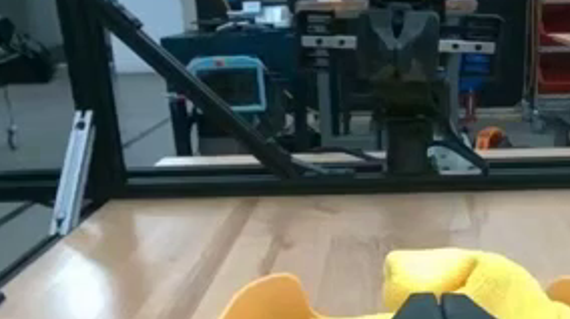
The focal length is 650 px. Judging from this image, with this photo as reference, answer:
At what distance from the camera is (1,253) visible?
9.940ft

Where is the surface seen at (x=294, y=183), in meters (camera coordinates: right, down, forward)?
(0.014, 0.029, 0.776)

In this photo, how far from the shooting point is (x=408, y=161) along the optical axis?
75.1cm

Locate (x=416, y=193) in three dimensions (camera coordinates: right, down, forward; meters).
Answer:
(0.156, 0.040, 0.750)

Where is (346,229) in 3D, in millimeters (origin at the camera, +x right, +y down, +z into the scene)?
(65, 72, 658)

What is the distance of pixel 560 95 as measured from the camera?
4213 millimetres

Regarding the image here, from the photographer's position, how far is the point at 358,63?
1.902ft

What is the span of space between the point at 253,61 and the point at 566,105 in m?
2.473

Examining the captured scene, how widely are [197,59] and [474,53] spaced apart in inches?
93.24

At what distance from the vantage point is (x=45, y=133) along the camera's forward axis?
489.2 cm

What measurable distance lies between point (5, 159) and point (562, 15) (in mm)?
3702

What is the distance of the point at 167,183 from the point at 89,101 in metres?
0.127

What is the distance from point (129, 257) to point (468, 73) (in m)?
0.363

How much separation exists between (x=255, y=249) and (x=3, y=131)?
15.472 feet

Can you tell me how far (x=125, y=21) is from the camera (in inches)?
29.88

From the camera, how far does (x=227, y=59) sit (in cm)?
282.5

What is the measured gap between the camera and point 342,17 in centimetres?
60.2

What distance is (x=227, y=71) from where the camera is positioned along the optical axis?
281.5 cm
